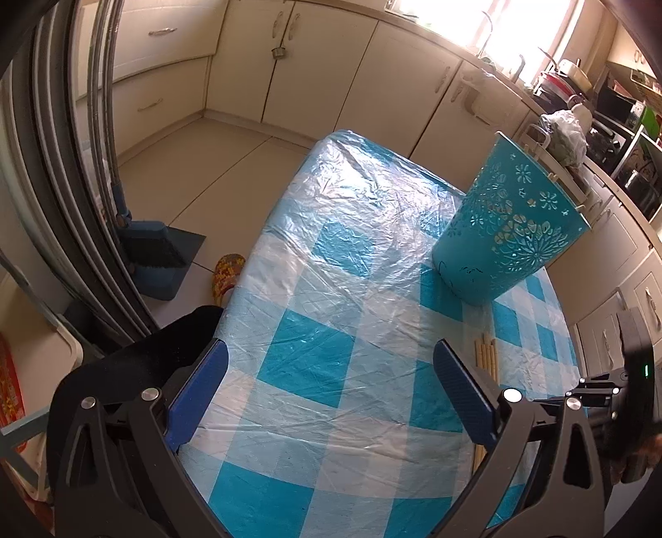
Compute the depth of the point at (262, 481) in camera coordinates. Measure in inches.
4.1 inches
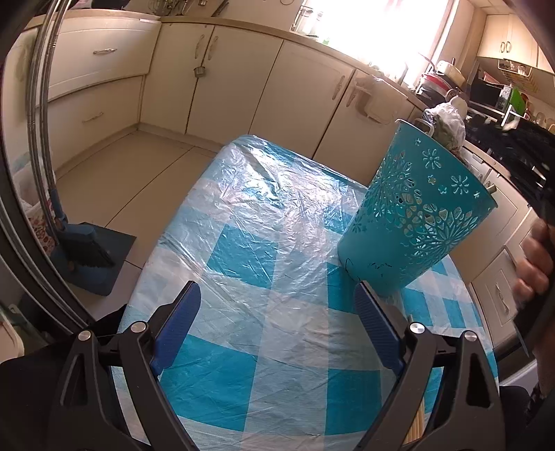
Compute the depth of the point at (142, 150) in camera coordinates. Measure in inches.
37.7 inches
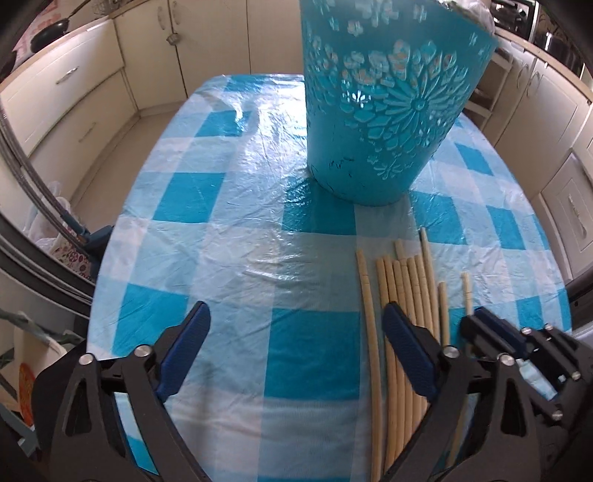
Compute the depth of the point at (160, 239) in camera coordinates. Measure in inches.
6.2 inches
